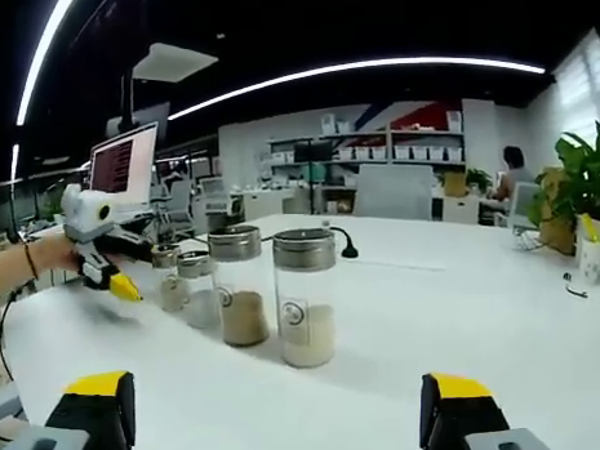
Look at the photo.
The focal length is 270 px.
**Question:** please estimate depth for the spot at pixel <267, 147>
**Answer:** about 220.8 inches

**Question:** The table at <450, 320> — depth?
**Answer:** about 11.5 inches

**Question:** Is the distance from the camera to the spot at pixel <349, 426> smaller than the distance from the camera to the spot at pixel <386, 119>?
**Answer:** yes

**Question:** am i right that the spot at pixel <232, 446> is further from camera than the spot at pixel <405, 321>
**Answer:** no

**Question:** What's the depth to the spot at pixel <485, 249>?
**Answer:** about 23.4 inches

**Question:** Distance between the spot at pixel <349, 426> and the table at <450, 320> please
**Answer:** about 8.2 inches

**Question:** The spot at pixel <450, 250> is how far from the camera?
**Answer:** about 23.6 inches

